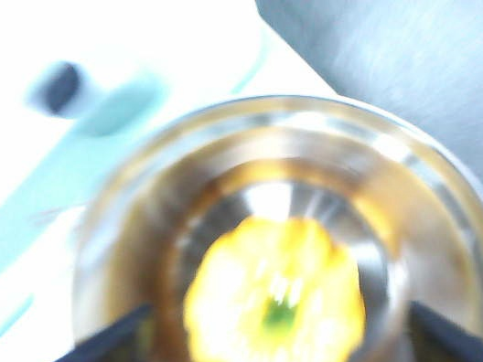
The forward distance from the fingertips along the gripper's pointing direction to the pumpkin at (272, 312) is 3.8 centimeters.
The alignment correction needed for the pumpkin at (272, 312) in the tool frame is 0.3 centimeters left and 2.4 centimeters down.
